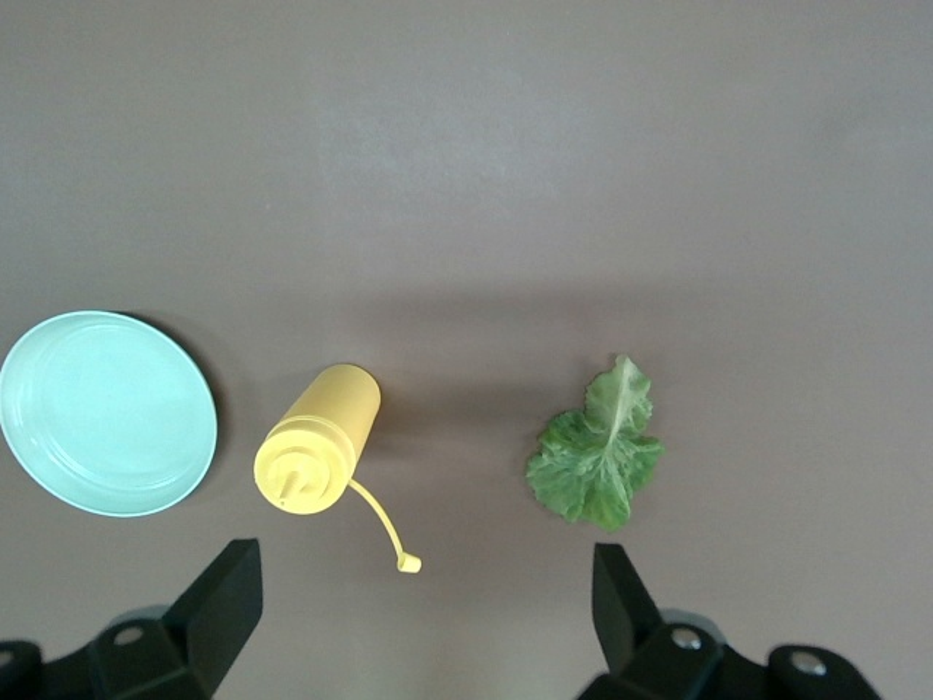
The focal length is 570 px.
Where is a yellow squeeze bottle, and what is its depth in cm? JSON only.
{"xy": [309, 455], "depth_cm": 36.0}
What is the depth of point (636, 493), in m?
0.554
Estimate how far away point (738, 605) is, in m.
0.583
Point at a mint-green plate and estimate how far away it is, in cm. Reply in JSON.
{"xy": [108, 414], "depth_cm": 53.1}
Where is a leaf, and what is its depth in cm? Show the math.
Position in the image: (594, 460)
Endpoints: (562, 516), (641, 374)
Apparent size = sqrt((641 - 562)^2 + (516 - 374)^2) = 162 px
Real size: about 15.7 cm
Distance = focal length * real size / apparent size = 570 * 15.7 / 162 = 55.2 cm
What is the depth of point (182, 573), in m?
0.578
